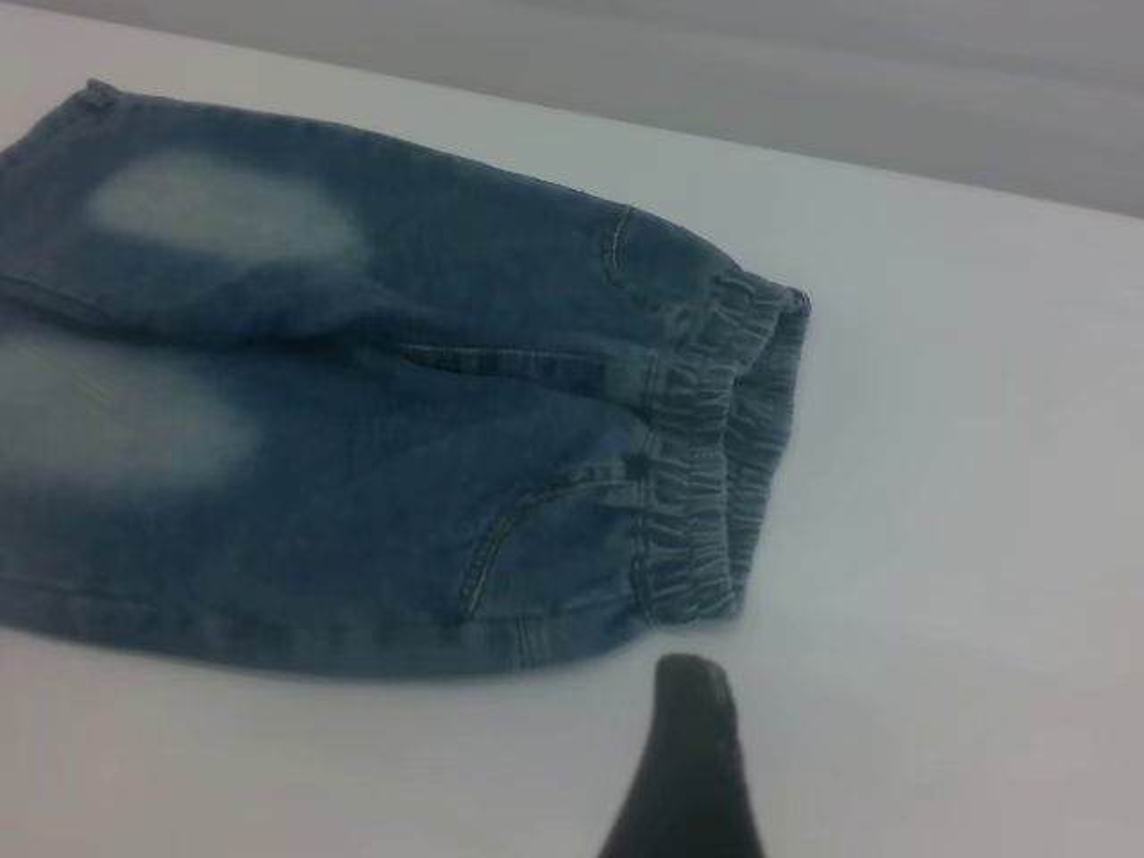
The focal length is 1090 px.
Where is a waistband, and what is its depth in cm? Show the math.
Position in the image: (706, 465)
Opposite edges: (653, 439), (778, 459)
Size in the image = sqrt((778 - 653)**2 + (459 - 439)**2) = 127 px
Physical size ~ 6.7 cm
Distance from the camera = focal length * physical size / size in the image = 1090 * 6.7 / 127 = 57.5 cm
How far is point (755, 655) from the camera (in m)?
0.479
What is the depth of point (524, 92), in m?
0.831
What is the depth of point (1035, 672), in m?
0.480
